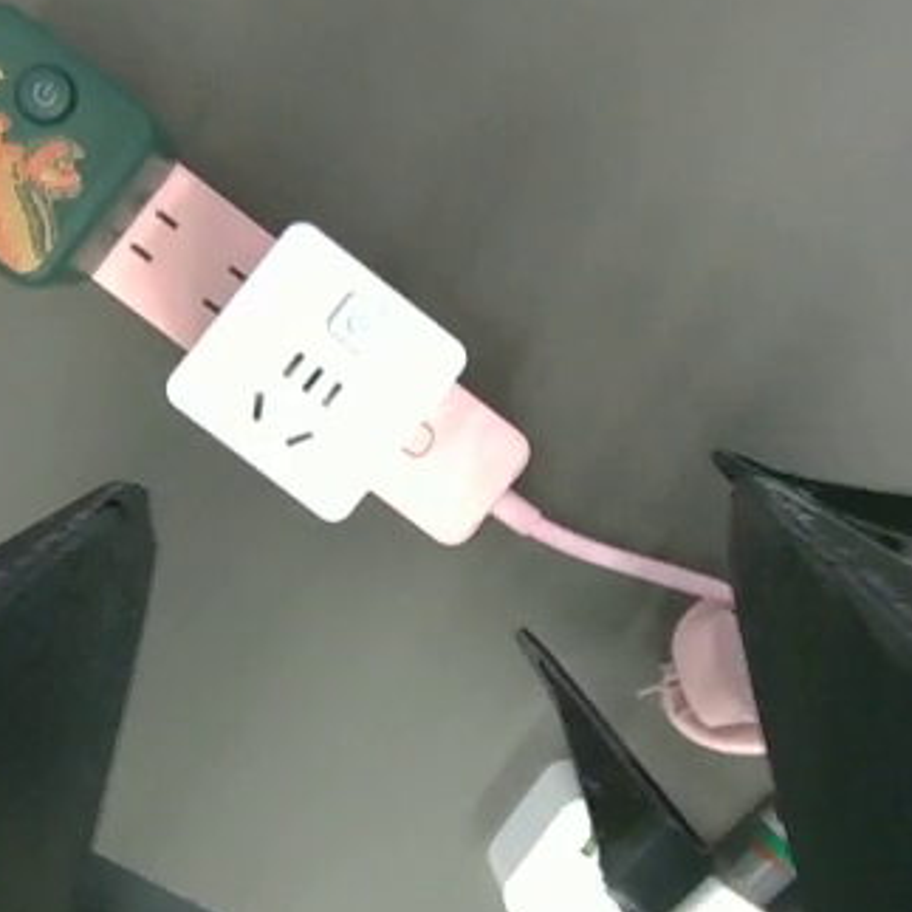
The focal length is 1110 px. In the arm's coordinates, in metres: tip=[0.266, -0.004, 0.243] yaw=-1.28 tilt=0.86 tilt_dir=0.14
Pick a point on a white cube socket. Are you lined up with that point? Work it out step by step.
White cube socket: at (317, 371)
Going straight down, the gripper lands at: (352, 422)
Gap right in the image ~ -0.009 m
Gap up in the image ~ 0.013 m
Image right, in the arm's axes = (cos(yaw), sin(yaw)) = (cos(-1.28), sin(-1.28)) = (0.287, -0.958)
Image up, in the arm's axes = (-sin(yaw), cos(yaw)) = (0.958, 0.287)
Move = gap right * image right + gap up * image up = -0.009 * (0.287, -0.958) + 0.013 * (0.958, 0.287) = (0.010, 0.012) m
New position = tip + move = (0.266, -0.004) + (0.010, 0.012) = (0.276, 0.008) m
Length of the move = sqrt(0.010**2 + 0.012**2) = 0.016 m
Lined up (within 0.02 m)? 0.016 < 0.02, so yes
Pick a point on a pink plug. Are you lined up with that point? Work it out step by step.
Pink plug: at (712, 664)
Going straight down, the gripper lands at: (352, 422)
Gap right in the image ~ 0.117 m
Gap up in the image ~ -0.083 m
Image right, in the arm's axes = (cos(yaw), sin(yaw)) = (cos(-1.28), sin(-1.28)) = (0.287, -0.958)
Image up, in the arm's axes = (-sin(yaw), cos(yaw)) = (0.958, 0.287)
Move = gap right * image right + gap up * image up = 0.117 * (0.287, -0.958) + (-0.083) * (0.958, 0.287) = (-0.046, -0.136) m
New position = tip + move = (0.266, -0.004) + (-0.046, -0.136) = (0.220, -0.140) m
Length of the move = sqrt((-0.046)**2 + (-0.136)**2) = 0.144 m
Lined up (within 0.02 m)? 0.144 >= 0.02, so no
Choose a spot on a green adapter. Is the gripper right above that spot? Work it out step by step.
Green adapter: at (15, 145)
Going straight down, the gripper lands at: (352, 422)
Gap right in the image ~ -0.084 m
Gap up in the image ~ 0.071 m
Image right, in the arm's axes = (cos(yaw), sin(yaw)) = (cos(-1.28), sin(-1.28)) = (0.287, -0.958)
Image up, in the arm's axes = (-sin(yaw), cos(yaw)) = (0.958, 0.287)
Move = gap right * image right + gap up * image up = -0.084 * (0.287, -0.958) + 0.071 * (0.958, 0.287) = (0.044, 0.101) m
New position = tip + move = (0.266, -0.004) + (0.044, 0.101) = (0.310, 0.097) m
Length of the move = sqrt(0.044**2 + 0.101**2) = 0.110 m
Lined up (within 0.02 m)? 0.110 >= 0.02, so no
